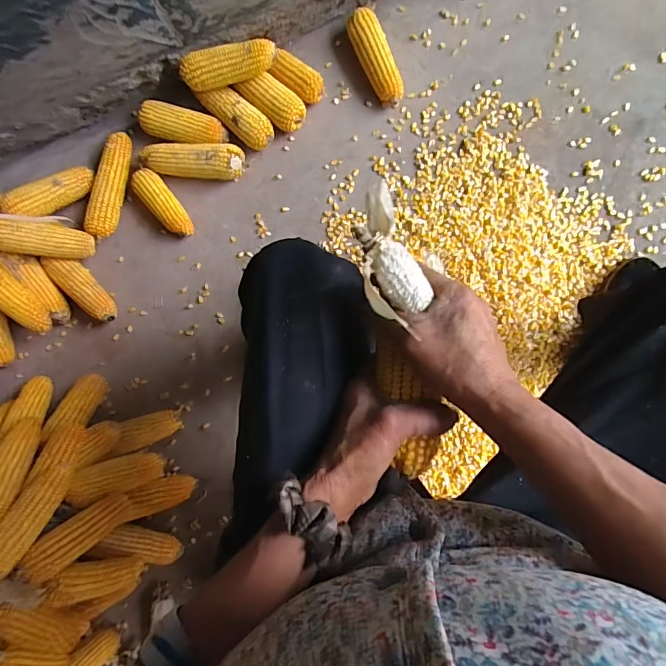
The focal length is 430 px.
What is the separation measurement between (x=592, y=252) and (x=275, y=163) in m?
0.62

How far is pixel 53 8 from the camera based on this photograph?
600 mm

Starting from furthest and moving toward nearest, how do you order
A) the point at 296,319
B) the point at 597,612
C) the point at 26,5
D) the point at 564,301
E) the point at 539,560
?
the point at 564,301
the point at 26,5
the point at 296,319
the point at 539,560
the point at 597,612

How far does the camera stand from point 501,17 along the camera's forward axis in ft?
2.69

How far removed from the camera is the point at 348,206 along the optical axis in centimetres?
82.4

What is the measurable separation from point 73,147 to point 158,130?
0.23 m

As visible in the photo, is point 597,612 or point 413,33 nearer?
point 597,612

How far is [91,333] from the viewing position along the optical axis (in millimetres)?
871

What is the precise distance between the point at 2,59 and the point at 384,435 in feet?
2.66

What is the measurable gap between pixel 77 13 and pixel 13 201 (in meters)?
0.34

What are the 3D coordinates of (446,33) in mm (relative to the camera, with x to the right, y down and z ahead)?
(220, -577, 821)

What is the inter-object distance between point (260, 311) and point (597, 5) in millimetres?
928

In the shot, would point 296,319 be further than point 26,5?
No

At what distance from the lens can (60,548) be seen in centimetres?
61.4

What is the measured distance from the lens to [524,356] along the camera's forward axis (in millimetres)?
761

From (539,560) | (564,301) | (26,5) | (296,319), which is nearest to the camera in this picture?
(539,560)

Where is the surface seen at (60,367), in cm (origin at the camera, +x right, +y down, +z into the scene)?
(-55.6, 7.1, 87.0)

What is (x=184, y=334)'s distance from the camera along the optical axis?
0.84m

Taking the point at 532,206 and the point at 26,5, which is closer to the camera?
the point at 26,5

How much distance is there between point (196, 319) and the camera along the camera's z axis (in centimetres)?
84.2

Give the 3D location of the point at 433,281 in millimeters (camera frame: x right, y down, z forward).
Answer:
(74, -38, 313)

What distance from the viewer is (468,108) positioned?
2.655 feet

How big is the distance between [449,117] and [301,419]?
724 mm
